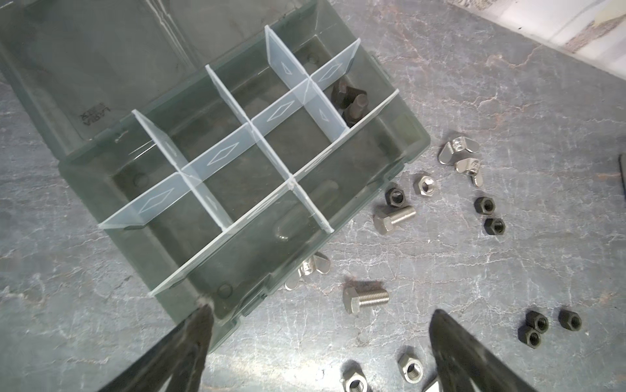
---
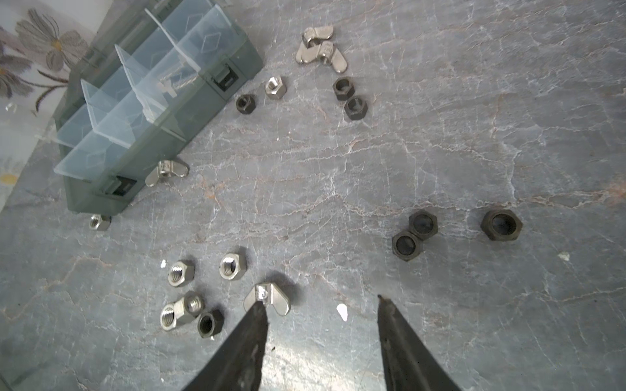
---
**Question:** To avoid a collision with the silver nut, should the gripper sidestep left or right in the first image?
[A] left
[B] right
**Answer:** A

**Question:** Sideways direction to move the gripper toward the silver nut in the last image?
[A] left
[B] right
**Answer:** A

